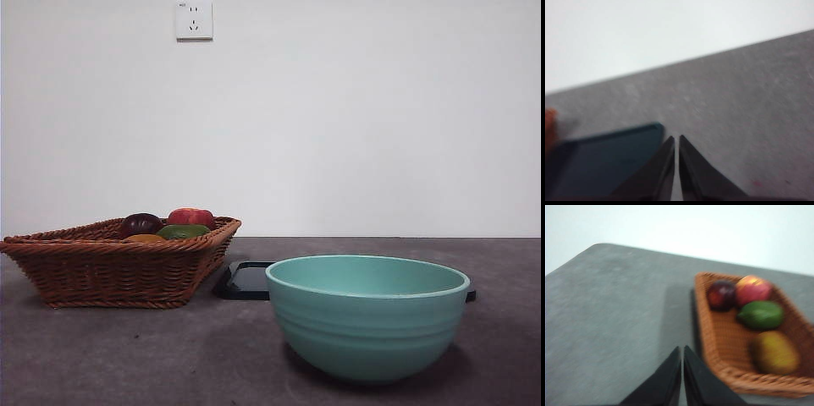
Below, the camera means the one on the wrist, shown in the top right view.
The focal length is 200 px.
planar end effector move to the dark plate at (606, 161) (inches) = left: 5.1 / down: 7.0
the dark plate at (606, 161) forward distance from tips along the gripper's pointing direction (inches) = 7.8
